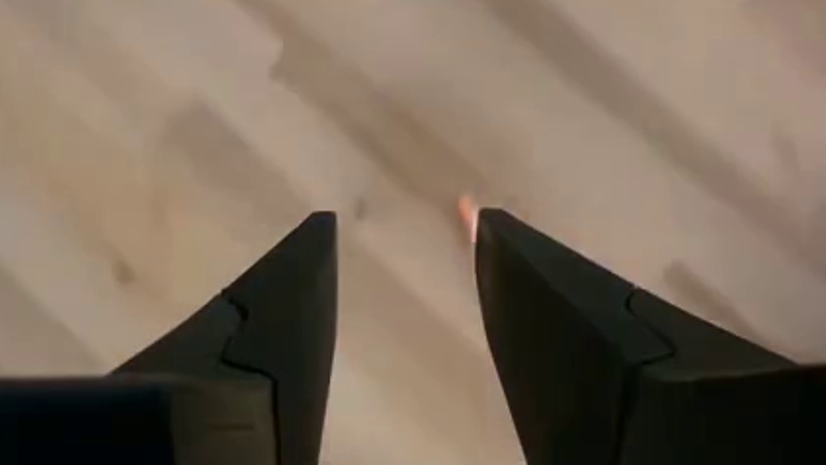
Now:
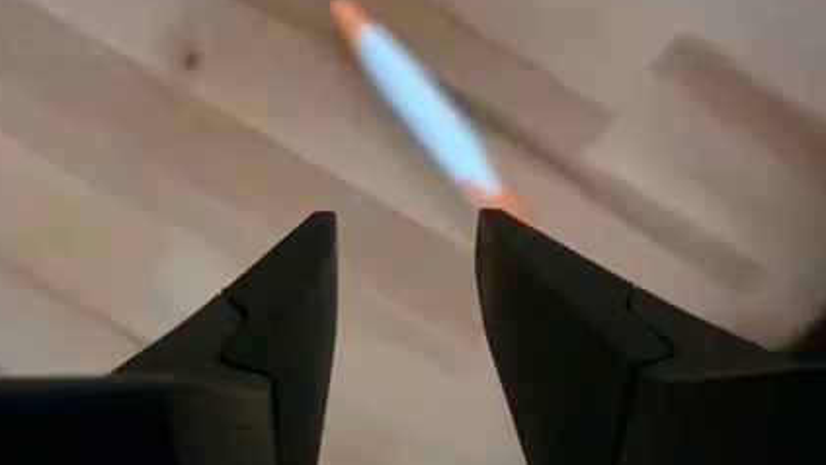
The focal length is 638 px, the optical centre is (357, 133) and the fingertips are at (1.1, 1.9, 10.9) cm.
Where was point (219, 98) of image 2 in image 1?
[373, 243]
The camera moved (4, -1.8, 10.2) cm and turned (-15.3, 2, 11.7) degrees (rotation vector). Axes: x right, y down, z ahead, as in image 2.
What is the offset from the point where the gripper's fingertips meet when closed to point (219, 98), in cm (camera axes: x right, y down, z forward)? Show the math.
Match in image 1: (373, 243)
Lens distortion: small
Without the rotation = (373, 243) rotated by (15.3, -2, -11.7) degrees = (355, 69)
Disparity in x = 355 - 219 = 136 px
Pixels from centre = 355 - 357 = -2 px
Depth = (focal length * move right - pixels from centre * move ahead) / disparity = (638 * 4 - (-2) * 10.2) / 136 = (2552 - (-20.4)) / 136 = 2572.4 / 136 = 18.9 cm
Right of the camera = (x - centre x) * depth / focal length = (219 - 357) * 18.9 / 638 = -4.1 cm
Down from the camera = (y - centre y) * depth / focal length = (98 - 133) * 18.9 / 638 = -1.0 cm
Offset = (right, down, depth) - fingertips = (-4.1, -1.0, 18.9) - (1.1, 1.9, 10.9) = (-5.2, -2.9, 8.0) cm
Would closing now pinch that exact spot? no
